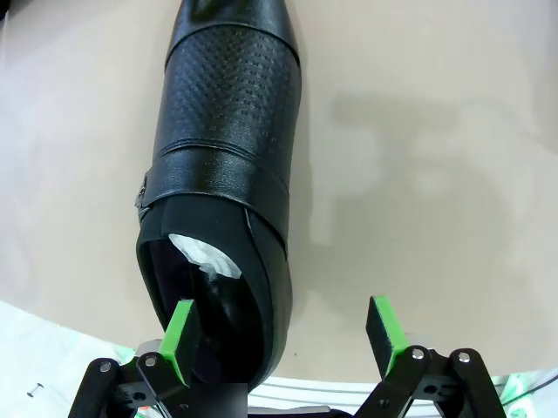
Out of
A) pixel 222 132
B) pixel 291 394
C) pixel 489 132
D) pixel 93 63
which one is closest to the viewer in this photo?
pixel 222 132

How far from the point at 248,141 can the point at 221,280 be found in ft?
0.234

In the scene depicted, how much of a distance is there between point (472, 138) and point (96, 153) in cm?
29.1

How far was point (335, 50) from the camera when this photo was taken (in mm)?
180

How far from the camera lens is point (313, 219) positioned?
213mm

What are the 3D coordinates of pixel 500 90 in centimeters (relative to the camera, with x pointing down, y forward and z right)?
(-8.2, 16.0, 14.5)

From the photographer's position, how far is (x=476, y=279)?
197 millimetres

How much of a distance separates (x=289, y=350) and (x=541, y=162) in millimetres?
243

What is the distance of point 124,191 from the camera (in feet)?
0.796

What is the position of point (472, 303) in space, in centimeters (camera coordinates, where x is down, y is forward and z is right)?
(6.6, 20.2, 14.5)

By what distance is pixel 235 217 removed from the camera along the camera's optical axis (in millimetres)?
133

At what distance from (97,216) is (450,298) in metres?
0.303

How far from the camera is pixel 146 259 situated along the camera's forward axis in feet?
0.508

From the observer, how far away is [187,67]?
15.1 cm

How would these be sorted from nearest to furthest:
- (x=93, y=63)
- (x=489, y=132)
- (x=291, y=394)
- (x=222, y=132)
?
(x=222, y=132) < (x=489, y=132) < (x=93, y=63) < (x=291, y=394)

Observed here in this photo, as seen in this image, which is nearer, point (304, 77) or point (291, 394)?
point (304, 77)

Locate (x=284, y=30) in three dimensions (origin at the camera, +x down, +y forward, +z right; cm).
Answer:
(-10.6, 15.9, 0.3)

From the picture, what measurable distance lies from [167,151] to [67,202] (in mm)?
196

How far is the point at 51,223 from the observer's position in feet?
0.908

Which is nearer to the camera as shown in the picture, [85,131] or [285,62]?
[285,62]

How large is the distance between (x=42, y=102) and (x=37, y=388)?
1.438 feet

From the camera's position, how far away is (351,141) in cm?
19.3

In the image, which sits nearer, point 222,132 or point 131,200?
point 222,132
